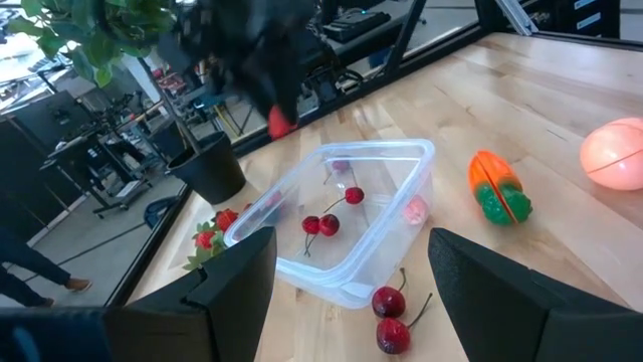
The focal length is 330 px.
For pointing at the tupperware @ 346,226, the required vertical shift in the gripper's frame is down.
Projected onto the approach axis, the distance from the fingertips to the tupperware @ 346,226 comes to 8.9 inches.
